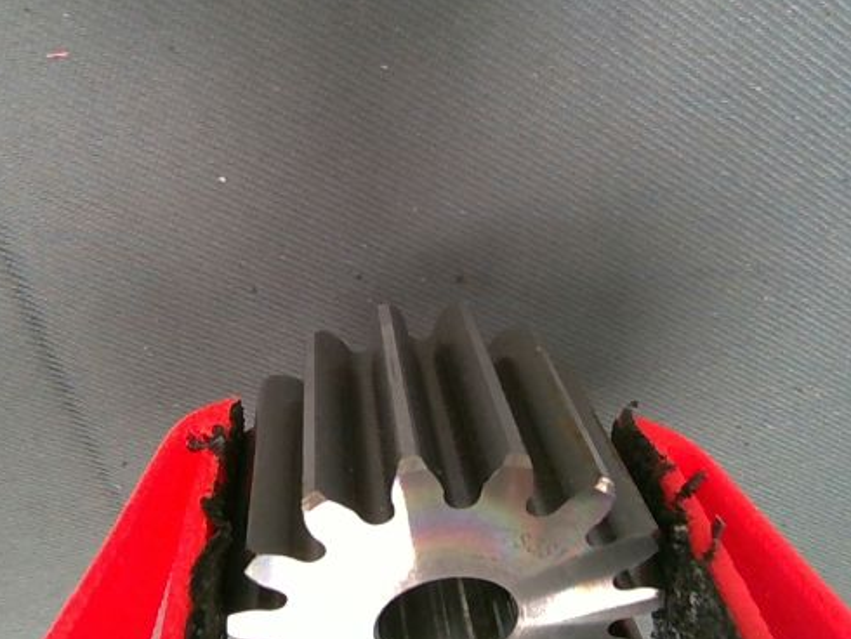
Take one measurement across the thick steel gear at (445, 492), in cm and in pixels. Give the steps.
Real size ≈ 4.2 cm
Edges: (250, 492), (636, 492)
Size in the image = 636 - 250 = 386 px
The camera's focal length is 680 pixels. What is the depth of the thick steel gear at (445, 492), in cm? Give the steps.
Distance = focal length × real size / size in the image = 680 × 4.2 / 386 = 7.4 cm
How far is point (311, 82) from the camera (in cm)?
10.0
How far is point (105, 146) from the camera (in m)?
0.10
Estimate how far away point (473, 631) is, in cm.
7.9
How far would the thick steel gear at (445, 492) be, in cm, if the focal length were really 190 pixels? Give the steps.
Distance = focal length × real size / size in the image = 190 × 4.2 / 386 = 2.1 cm
